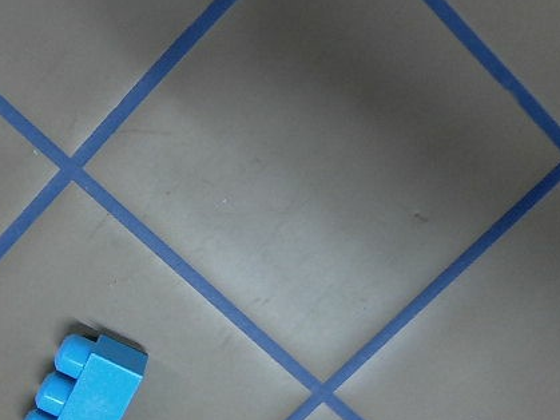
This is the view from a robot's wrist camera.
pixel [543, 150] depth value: 0.425 meters.
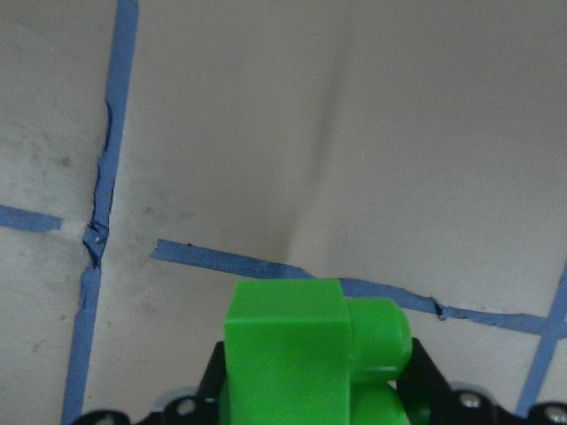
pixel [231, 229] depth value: 0.202 meters.
